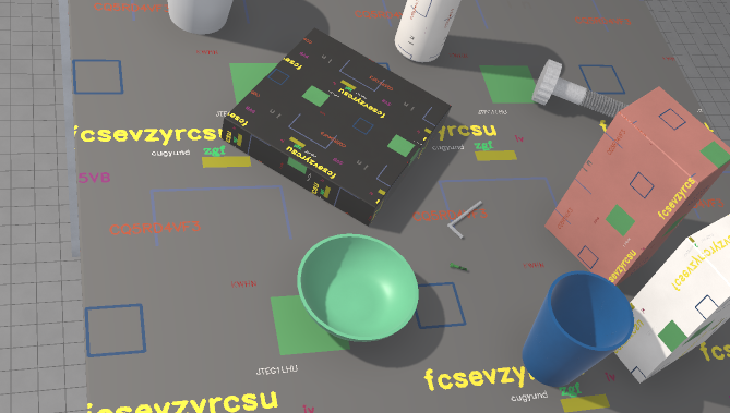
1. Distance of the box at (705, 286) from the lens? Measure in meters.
0.731
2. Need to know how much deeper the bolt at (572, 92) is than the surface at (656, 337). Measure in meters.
0.208
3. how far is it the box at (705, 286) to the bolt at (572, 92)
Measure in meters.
0.334
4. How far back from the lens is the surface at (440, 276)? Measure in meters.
0.858
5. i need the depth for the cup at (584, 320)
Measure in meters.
0.815
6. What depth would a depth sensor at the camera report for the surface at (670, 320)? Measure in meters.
0.776
